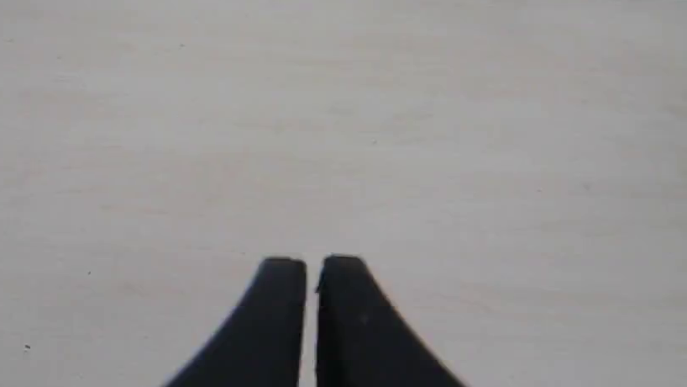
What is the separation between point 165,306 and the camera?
0.337 meters

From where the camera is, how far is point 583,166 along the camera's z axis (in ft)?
1.581

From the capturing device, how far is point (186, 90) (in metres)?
0.483

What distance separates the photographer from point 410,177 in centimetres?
44.5

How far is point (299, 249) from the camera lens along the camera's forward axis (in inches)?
14.99

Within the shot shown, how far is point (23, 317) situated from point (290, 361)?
27.0 cm

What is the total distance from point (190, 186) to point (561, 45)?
36.0 centimetres

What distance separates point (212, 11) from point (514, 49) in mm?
243

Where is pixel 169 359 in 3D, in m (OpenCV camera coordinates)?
(-0.073, 0.069, 0.316)

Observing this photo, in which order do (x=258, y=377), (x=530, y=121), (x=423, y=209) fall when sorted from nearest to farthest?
(x=258, y=377), (x=423, y=209), (x=530, y=121)

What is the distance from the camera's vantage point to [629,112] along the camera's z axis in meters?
0.548

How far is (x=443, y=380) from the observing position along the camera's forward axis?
0.083 m

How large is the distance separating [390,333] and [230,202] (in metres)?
0.316

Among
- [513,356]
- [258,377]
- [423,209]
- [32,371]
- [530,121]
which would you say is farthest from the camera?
[530,121]

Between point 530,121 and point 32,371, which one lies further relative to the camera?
point 530,121

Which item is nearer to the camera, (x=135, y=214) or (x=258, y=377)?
(x=258, y=377)

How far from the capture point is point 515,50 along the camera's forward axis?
60.2 cm

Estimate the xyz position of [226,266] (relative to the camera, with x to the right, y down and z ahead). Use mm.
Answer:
(-57, 35, 363)

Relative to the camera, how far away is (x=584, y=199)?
0.454 m

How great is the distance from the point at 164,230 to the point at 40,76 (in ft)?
0.552

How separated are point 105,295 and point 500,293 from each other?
18.8cm

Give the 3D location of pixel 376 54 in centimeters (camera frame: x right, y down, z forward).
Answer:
(2.5, -10.5, 56.4)

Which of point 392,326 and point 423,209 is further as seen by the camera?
point 423,209
